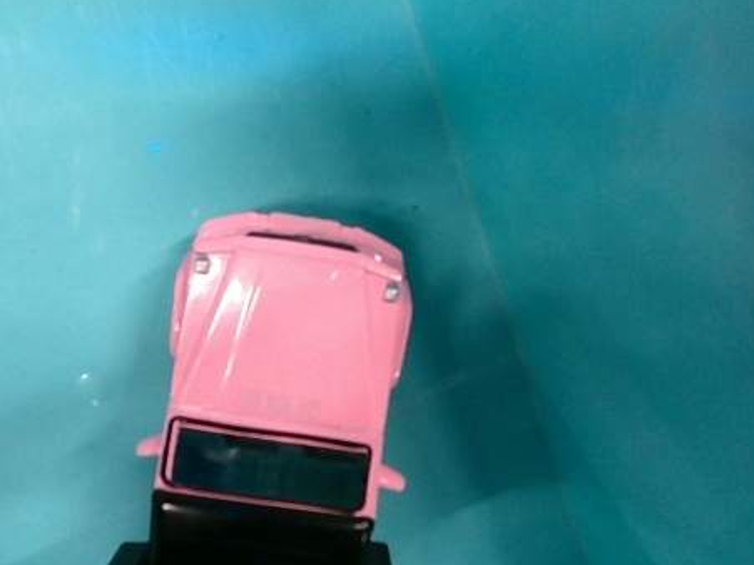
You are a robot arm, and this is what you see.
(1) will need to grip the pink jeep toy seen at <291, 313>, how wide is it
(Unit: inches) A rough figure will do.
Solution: Just about 2 inches.
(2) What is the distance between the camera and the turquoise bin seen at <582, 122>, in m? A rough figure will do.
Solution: Roughly 0.12 meters.
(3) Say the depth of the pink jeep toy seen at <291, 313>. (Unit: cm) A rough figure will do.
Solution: That's 14 centimeters.
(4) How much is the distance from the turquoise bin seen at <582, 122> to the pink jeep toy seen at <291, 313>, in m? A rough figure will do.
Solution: The distance is about 0.07 meters.
